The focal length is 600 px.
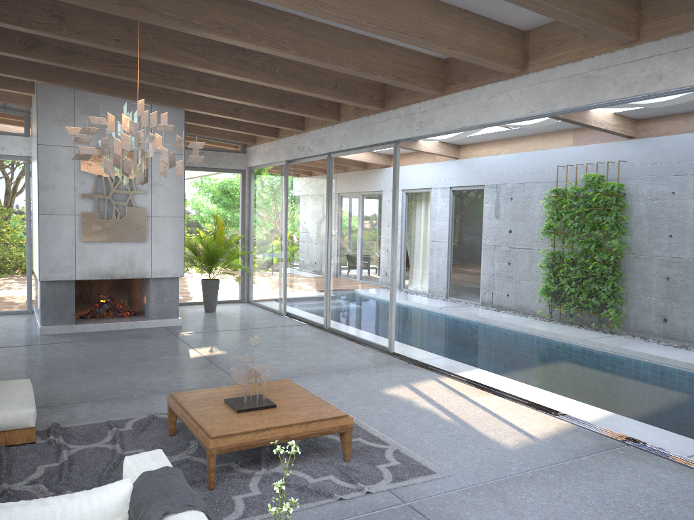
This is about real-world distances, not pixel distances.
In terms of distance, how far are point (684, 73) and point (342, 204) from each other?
5294 mm

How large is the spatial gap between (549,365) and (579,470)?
11.6ft

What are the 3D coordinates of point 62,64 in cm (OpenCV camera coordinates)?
(-325, -223, 684)

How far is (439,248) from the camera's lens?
533 inches

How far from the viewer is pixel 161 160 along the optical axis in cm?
383

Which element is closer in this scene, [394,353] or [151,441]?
[151,441]

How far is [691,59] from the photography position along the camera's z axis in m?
4.25

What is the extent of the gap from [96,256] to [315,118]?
12.4ft

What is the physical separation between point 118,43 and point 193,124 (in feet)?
16.2

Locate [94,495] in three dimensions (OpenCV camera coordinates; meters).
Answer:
(-0.98, 0.91, 2.32)

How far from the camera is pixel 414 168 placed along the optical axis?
14.3 meters

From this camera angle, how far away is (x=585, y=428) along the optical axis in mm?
5112

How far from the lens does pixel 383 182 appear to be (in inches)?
314

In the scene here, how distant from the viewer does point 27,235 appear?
1022 cm

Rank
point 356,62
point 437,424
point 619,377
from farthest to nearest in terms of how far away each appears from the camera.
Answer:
point 619,377
point 356,62
point 437,424

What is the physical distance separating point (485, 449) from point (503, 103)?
10.7 ft

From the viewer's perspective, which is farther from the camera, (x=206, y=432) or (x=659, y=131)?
(x=659, y=131)

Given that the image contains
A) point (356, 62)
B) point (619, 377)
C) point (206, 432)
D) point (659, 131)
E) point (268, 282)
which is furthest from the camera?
point (268, 282)

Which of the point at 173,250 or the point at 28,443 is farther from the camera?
the point at 173,250

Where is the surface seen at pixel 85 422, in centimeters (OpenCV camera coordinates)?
(-218, 135, 501)

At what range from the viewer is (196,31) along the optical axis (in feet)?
17.3

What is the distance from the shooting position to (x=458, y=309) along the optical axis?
11.9 m

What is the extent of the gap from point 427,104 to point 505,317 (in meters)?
5.37
